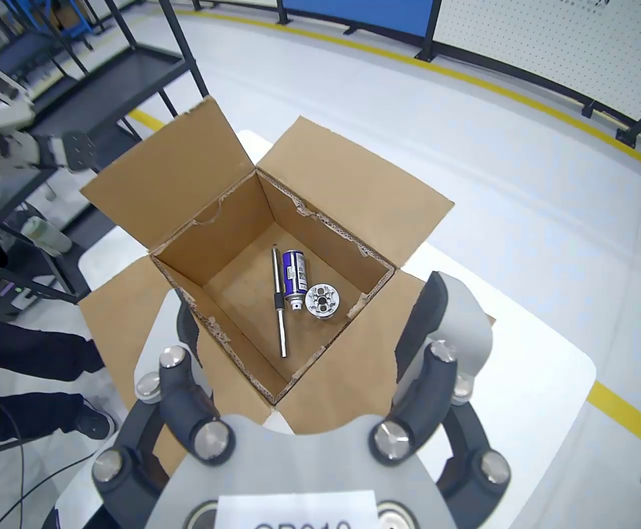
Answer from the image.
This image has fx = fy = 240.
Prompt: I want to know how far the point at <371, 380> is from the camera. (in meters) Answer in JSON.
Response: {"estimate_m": 0.262}

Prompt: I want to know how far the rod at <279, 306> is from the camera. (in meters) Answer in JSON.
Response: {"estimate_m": 0.457}

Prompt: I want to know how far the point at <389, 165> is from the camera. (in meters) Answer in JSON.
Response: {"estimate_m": 0.365}

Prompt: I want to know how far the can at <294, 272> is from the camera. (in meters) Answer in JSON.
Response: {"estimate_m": 0.452}

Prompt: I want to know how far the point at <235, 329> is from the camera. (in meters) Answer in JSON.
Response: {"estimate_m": 0.427}

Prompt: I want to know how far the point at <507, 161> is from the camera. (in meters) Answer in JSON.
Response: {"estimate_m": 1.339}

